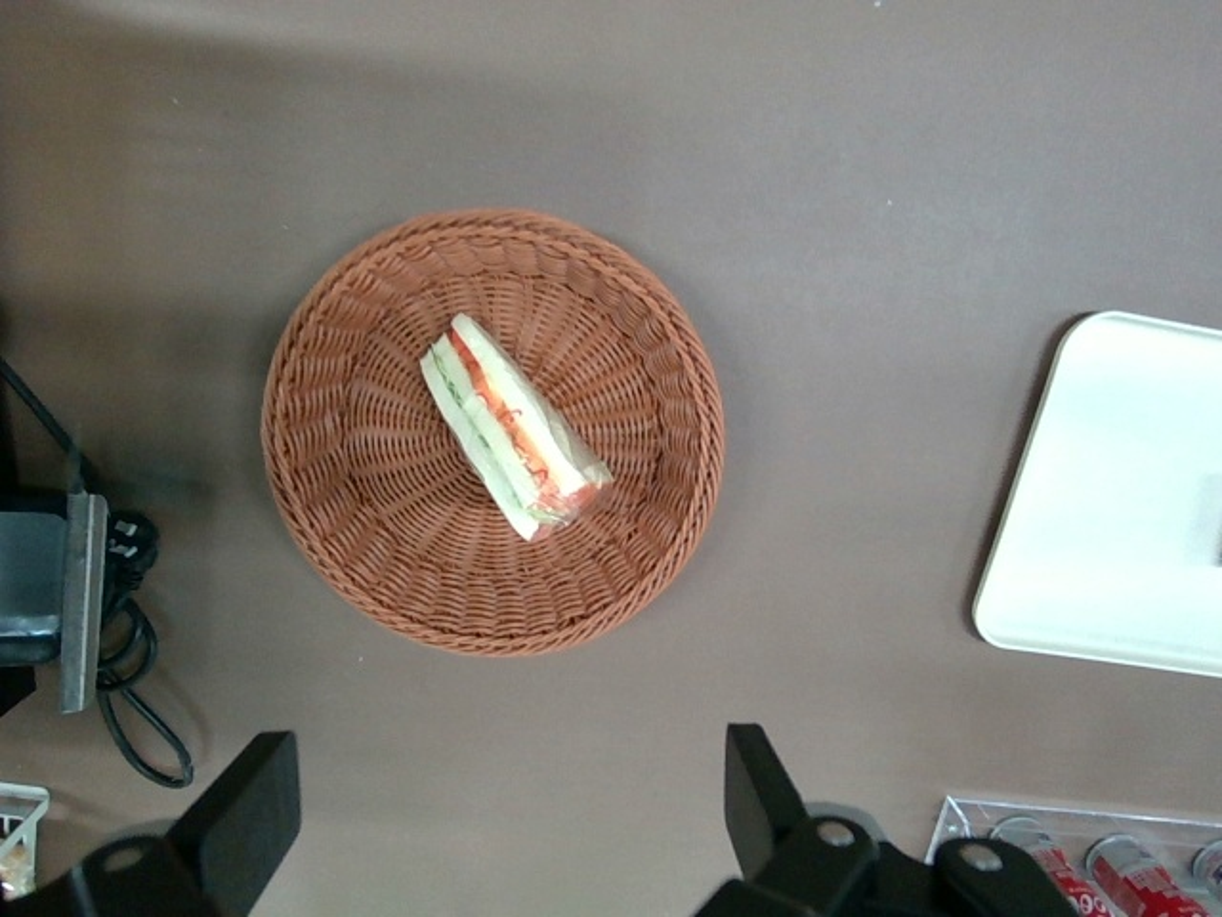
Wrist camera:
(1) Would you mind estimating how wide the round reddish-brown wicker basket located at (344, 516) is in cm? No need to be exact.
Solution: 29cm
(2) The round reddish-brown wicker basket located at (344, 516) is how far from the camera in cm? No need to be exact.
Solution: 51cm
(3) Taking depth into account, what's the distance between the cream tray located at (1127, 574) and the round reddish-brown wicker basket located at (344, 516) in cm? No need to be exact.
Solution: 60cm
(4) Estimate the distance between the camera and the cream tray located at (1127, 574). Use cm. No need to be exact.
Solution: 59cm
